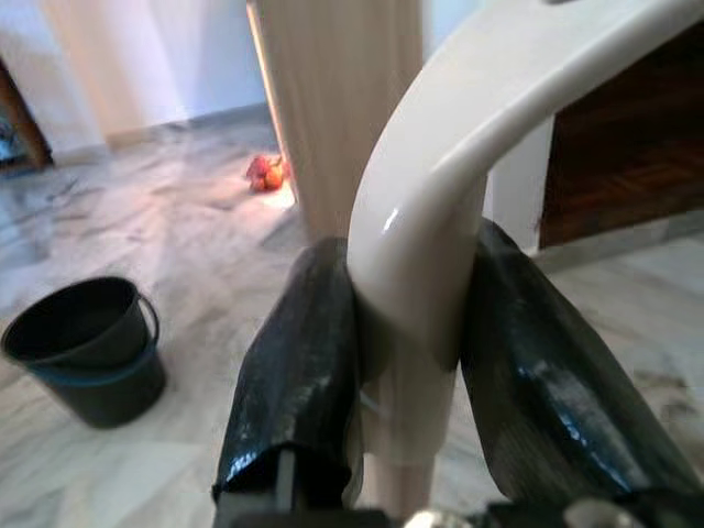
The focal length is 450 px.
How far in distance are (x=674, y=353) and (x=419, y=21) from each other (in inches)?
40.92

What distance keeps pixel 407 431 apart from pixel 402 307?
0.039 meters

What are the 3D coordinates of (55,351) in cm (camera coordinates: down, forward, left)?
(22.7, 107.6, 72.0)

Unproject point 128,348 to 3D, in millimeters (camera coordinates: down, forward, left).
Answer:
(197, 972, 491)

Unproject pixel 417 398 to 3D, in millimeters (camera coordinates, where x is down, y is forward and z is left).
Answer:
(27, 87, -13)

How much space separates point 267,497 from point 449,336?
49mm

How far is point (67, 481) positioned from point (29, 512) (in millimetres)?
77

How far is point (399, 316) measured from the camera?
0.231ft

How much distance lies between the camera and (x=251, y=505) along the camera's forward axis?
0.088 meters

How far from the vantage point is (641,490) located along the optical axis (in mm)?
79

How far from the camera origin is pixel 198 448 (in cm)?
97.5

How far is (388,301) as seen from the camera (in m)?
0.069

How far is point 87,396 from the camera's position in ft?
3.157

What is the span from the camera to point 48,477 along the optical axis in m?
0.978

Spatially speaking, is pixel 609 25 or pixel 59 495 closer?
pixel 609 25

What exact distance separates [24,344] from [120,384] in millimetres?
240

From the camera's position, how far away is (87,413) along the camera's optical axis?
3.321ft

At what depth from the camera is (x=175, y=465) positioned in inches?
37.43

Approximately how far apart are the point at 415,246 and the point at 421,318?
0.045 feet
